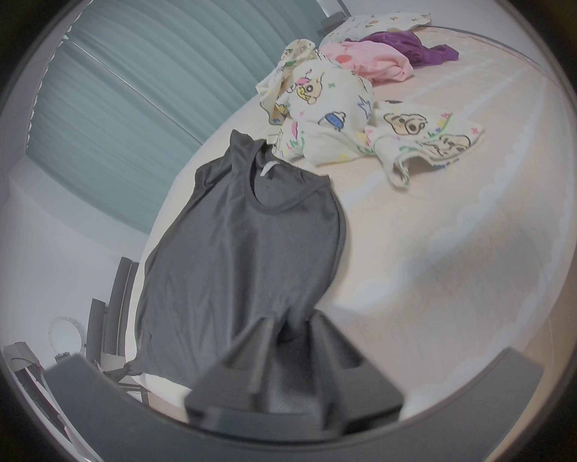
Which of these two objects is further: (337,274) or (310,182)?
(310,182)

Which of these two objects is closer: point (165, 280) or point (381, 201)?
point (381, 201)

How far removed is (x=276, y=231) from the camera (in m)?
0.16

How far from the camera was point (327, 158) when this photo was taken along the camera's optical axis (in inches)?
6.01

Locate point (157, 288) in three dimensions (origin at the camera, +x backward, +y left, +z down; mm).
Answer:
(-299, 321, 140)

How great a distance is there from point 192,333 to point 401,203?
10.33 inches

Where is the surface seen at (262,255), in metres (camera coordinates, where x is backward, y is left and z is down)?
(-0.150, 0.025, 0.023)

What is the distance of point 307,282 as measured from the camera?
10.7 cm

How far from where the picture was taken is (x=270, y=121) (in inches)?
8.15

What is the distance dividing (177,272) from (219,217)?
152mm

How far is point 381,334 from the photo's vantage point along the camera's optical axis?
0.245ft

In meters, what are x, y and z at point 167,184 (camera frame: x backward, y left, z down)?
(-1.494, 1.402, -0.544)

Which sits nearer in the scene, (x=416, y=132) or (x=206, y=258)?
(x=416, y=132)

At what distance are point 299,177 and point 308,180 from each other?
0.01 metres

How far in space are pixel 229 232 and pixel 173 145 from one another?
171.1cm

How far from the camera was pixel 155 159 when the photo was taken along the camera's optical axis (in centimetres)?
123.5

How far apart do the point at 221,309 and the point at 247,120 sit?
24.66 inches

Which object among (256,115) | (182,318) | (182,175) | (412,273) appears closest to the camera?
(412,273)

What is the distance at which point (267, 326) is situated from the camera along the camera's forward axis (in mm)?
78

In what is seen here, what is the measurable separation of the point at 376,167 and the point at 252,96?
5.183ft

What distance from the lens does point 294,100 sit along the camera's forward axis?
152 millimetres

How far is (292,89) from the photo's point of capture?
0.15m

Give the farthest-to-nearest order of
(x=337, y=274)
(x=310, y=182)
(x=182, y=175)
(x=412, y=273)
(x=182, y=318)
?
(x=182, y=175) > (x=182, y=318) > (x=310, y=182) > (x=337, y=274) > (x=412, y=273)
